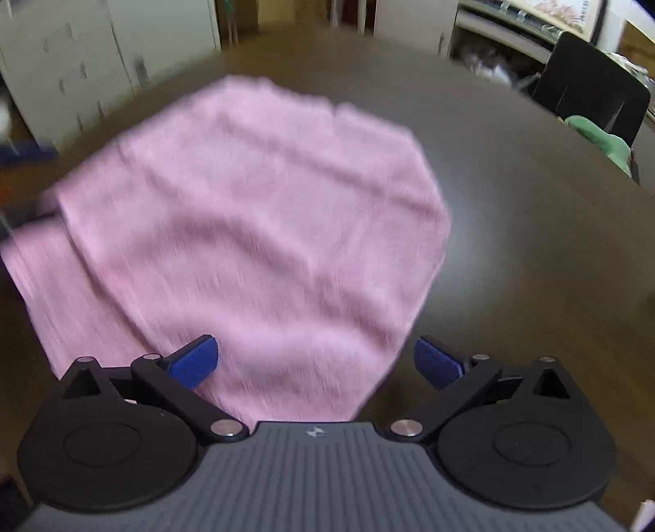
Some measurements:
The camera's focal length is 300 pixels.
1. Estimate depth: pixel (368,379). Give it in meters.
0.174 metres
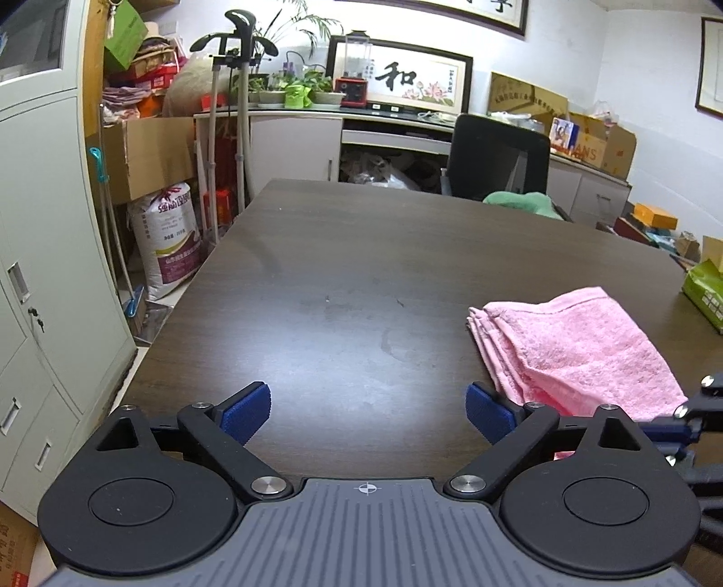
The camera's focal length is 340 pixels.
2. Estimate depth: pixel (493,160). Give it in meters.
1.303 metres
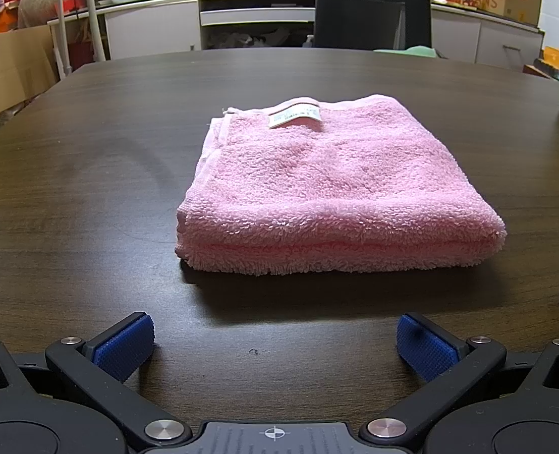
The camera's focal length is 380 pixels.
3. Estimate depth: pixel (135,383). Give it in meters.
0.137 metres
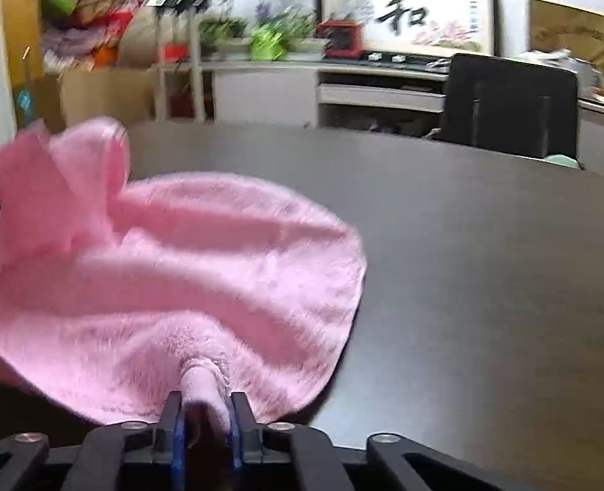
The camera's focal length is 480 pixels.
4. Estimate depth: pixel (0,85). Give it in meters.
1.217 metres
